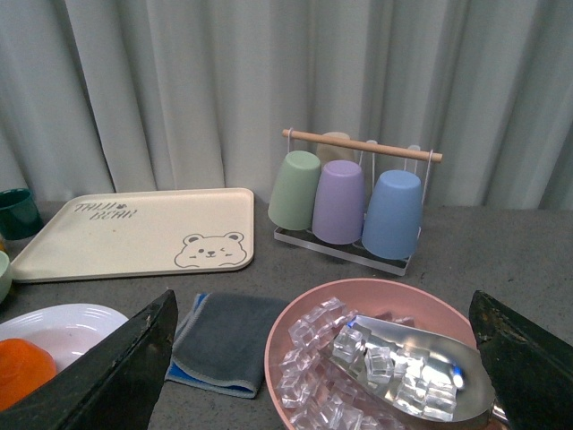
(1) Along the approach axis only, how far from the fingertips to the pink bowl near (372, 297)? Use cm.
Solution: Roughly 22.0 cm.
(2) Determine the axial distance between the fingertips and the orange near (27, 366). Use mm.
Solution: It's 155 mm.
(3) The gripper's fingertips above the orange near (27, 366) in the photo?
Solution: Yes.
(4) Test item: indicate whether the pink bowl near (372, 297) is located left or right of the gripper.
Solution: Going by the photo, right.
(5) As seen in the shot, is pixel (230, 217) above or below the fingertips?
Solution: Pixel (230, 217) appears above the fingertips in the shot.
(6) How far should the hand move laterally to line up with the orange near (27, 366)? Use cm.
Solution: Just about 26.8 cm to the left.
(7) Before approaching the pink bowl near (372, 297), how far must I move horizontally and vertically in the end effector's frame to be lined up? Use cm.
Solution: The gripper should go 8.5 cm to the right and 20.1 cm down.
